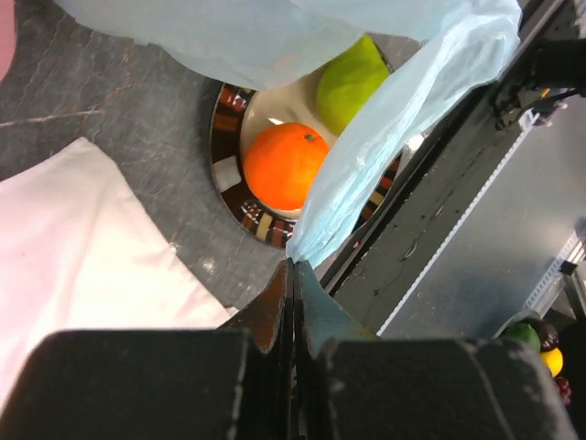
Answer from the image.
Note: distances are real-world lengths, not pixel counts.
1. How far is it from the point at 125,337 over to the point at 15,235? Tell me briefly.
Straight-line distance, the point at 125,337 to the point at 15,235: 27.5cm.
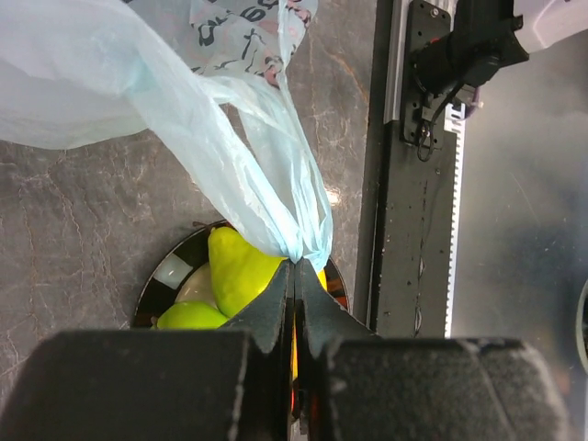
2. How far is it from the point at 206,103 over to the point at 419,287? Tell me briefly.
Straight-line distance, the point at 206,103 to the point at 419,287: 41.7cm.
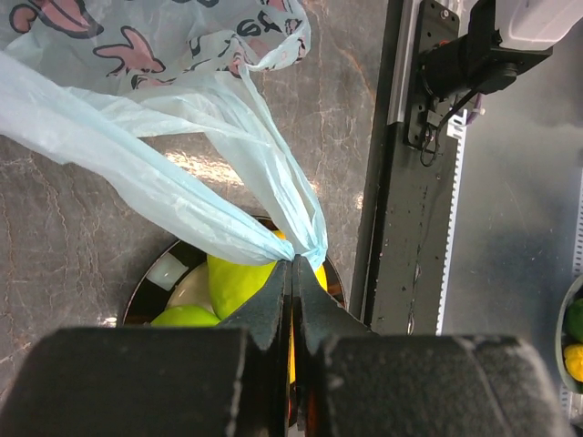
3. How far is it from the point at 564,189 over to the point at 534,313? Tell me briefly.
Straight-line distance, the point at 564,189 to the point at 534,313: 23.2cm.
